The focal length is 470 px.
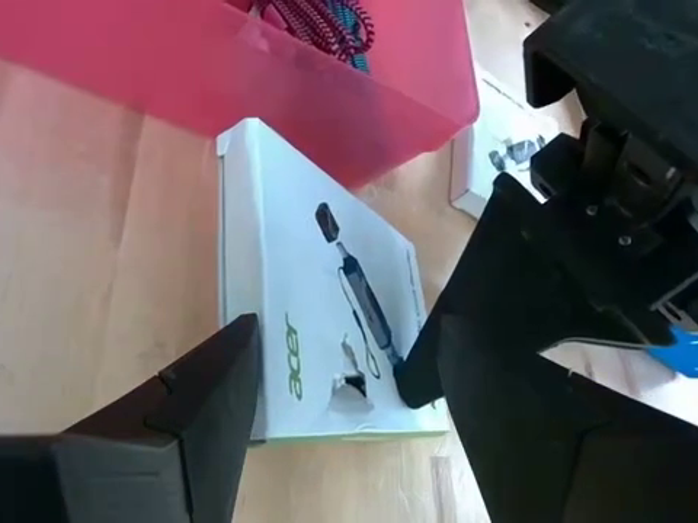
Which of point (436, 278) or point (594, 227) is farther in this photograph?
point (436, 278)

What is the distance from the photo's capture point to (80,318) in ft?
0.471

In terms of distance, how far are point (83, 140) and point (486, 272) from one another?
14.6 centimetres

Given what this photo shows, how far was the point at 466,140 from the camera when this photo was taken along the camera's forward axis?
0.970ft

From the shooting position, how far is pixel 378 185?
0.814 ft

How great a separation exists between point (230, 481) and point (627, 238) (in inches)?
4.15

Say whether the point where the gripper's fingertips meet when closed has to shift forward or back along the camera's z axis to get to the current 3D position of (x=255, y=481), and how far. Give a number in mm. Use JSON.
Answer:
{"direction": "forward", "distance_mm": 46}

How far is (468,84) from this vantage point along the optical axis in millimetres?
201

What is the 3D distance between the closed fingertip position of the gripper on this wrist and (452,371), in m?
0.022

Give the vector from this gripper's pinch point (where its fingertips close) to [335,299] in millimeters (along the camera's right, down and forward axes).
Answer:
(-7, -6, 33)

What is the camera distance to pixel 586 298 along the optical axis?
0.120m

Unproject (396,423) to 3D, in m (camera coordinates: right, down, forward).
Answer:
(0.015, 0.051, 0.152)

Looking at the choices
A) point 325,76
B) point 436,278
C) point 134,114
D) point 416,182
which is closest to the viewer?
point 325,76

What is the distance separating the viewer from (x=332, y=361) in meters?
0.130

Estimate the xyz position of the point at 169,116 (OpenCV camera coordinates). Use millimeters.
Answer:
(-72, -58, 184)

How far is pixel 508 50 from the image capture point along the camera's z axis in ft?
1.358

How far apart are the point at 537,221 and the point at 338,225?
6.3 centimetres

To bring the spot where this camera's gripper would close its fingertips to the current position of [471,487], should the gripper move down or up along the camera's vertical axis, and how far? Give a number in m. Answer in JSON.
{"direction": "down", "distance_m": 0.080}

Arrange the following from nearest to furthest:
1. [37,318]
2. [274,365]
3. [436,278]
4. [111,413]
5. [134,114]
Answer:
[111,413] < [274,365] < [37,318] < [134,114] < [436,278]

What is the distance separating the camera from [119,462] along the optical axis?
4.3cm

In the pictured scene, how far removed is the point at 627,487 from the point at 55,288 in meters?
0.152

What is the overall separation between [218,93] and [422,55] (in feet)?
0.361

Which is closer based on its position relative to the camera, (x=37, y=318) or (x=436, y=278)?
(x=37, y=318)

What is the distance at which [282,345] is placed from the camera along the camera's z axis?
113 millimetres

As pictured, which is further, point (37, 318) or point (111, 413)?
point (37, 318)

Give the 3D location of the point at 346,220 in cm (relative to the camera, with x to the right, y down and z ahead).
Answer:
(-0.1, -1.5, 16.9)

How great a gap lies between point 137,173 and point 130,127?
2.1 cm
